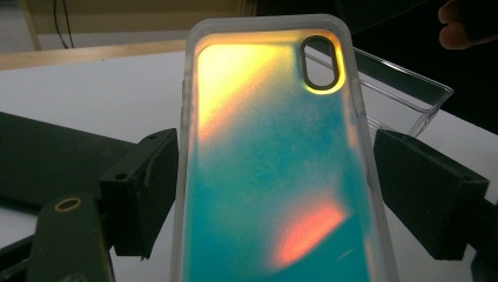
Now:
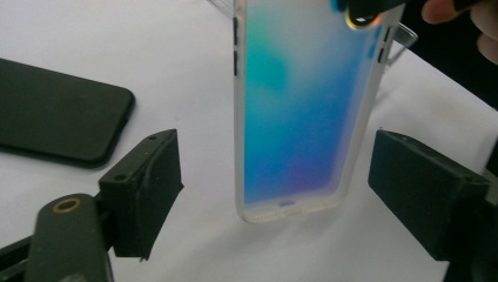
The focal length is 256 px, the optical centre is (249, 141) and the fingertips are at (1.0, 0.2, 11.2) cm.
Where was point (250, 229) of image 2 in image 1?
out of view
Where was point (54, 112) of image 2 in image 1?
[71, 168]
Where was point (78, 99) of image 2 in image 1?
[97, 156]
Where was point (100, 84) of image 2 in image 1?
[122, 142]
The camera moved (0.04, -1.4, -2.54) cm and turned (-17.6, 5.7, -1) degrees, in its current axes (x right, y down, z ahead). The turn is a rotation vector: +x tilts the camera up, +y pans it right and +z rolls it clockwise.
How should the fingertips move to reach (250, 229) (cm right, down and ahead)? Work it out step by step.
Same point in image 1: out of view, so can't triangulate
Estimated depth ≈ 19.1 cm
Right of the camera = (x - centre x) × depth / focal length = (250 - 249) × 19.1 / 256 = 0.1 cm
Down from the camera = (y - centre y) × depth / focal length = (229 - 141) × 19.1 / 256 = 6.6 cm
Offset = (right, down, depth) - fingertips = (0.1, 6.6, 19.1) - (1.0, 0.2, 11.2) = (-0.9, 6.4, 7.9) cm
Between the fingers? no
